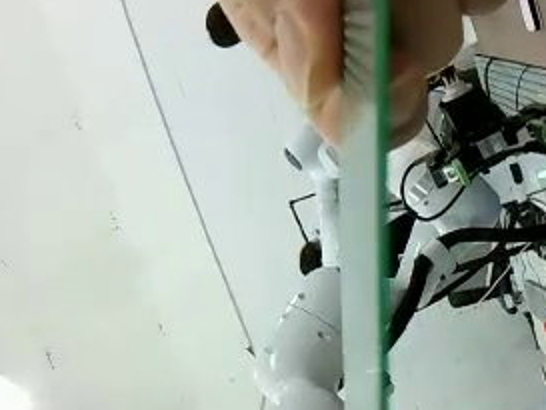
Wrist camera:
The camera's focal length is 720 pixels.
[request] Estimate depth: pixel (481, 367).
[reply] It's about 4.8m away.
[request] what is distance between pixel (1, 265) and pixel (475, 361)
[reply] About 3.7m.
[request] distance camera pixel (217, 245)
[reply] It's 5.5m away.
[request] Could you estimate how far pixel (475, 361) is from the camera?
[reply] Its depth is about 4.9m.
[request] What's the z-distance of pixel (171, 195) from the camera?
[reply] Approximately 5.4m.
